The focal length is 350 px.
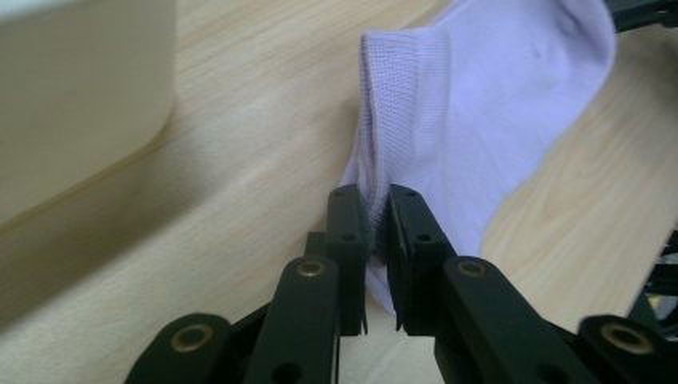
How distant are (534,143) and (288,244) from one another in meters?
0.130

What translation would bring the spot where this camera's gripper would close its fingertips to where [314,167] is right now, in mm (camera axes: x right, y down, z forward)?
(-19, -17, 16)

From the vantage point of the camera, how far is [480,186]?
0.149 meters

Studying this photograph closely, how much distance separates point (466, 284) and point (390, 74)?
0.068 meters

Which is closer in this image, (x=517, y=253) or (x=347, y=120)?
(x=347, y=120)

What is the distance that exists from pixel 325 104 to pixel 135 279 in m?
0.088

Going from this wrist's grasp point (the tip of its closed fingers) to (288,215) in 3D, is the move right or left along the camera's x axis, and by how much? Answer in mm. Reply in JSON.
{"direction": "left", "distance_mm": 27}

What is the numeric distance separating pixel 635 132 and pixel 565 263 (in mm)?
110

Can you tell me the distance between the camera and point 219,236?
0.113m

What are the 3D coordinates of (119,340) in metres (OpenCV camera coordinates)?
(-0.063, 0.042, 0.098)

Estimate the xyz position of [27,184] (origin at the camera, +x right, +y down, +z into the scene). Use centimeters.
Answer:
(-6.9, -0.2, 7.6)

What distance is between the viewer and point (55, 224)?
0.319ft

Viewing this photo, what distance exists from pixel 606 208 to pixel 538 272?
6.7 cm

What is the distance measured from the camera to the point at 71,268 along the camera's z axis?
9.7cm

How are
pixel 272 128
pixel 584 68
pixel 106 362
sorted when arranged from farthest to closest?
pixel 584 68 → pixel 272 128 → pixel 106 362

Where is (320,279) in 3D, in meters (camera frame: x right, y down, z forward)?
(-0.004, 0.017, 0.068)

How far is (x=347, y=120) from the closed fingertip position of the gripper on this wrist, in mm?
44

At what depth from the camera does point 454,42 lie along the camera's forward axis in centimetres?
14.6

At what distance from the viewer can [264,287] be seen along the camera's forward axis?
0.116 meters

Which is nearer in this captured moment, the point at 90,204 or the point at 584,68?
the point at 90,204

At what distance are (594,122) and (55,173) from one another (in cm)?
24.9

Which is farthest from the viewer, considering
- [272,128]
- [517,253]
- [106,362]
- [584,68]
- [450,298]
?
[584,68]

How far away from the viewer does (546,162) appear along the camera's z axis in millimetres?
179

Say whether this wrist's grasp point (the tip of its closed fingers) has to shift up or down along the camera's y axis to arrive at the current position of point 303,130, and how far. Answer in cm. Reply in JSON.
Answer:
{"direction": "up", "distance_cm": 3.1}

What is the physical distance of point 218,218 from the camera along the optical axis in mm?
114

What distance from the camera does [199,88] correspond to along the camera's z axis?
11.8cm

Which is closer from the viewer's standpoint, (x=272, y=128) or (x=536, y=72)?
(x=272, y=128)
